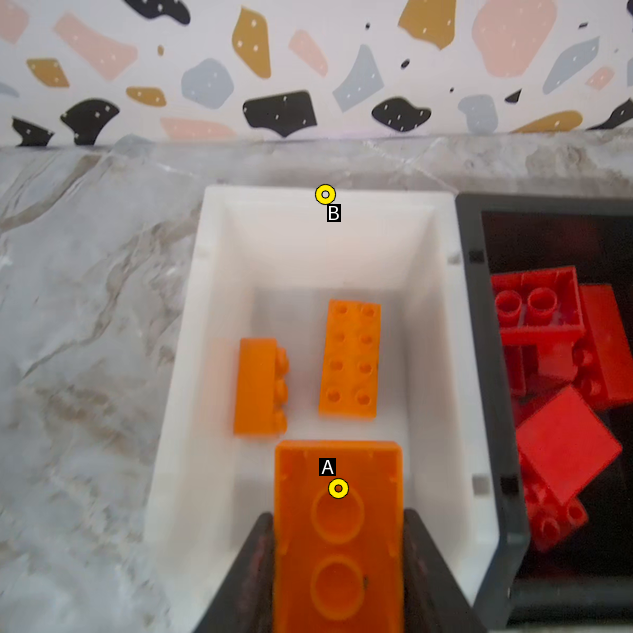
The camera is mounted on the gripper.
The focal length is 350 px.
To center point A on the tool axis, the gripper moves 1 mm to the right and 15 mm up.
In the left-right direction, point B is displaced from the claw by 3 mm to the left.
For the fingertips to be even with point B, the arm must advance 119 mm.
